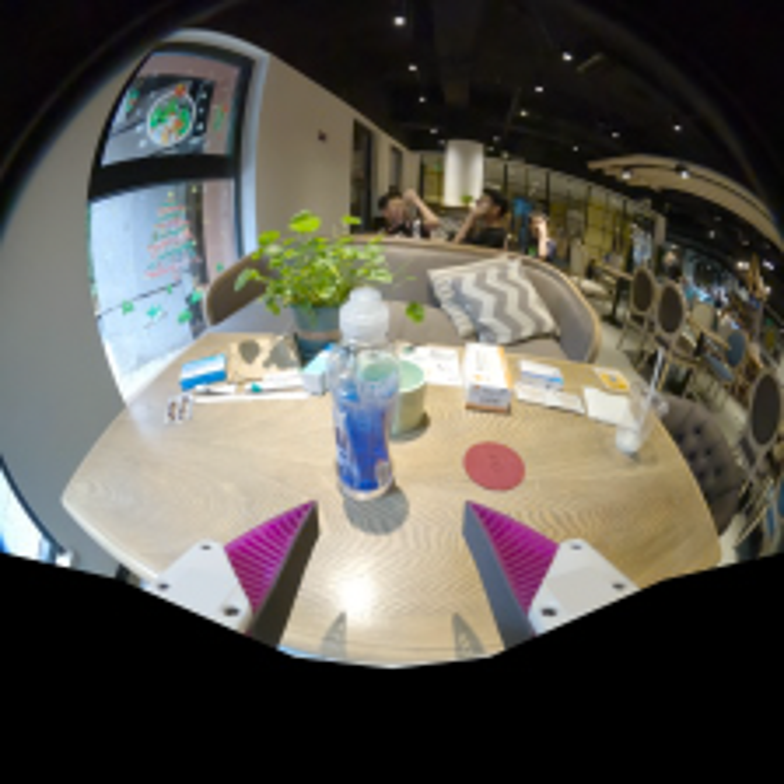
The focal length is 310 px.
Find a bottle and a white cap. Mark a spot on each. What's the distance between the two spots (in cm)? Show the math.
Bottle: pixel (362, 372), depth ≈ 26.0 cm
White cap: pixel (365, 316), depth ≈ 23.8 cm
Gap across the image ≈ 4.4 cm
Depth gap = 26.0 − 23.8 = 2.2 cm
Total distance = √(gap across the image² + depth gap²) = √(4.4² + 2.2²) = 4.9 cm
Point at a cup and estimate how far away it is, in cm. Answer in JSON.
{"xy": [411, 411], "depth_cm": 43.6}
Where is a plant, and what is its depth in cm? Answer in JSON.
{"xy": [313, 271], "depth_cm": 54.3}
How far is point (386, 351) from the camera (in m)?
0.27
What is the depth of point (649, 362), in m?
2.45
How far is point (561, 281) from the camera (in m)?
1.29
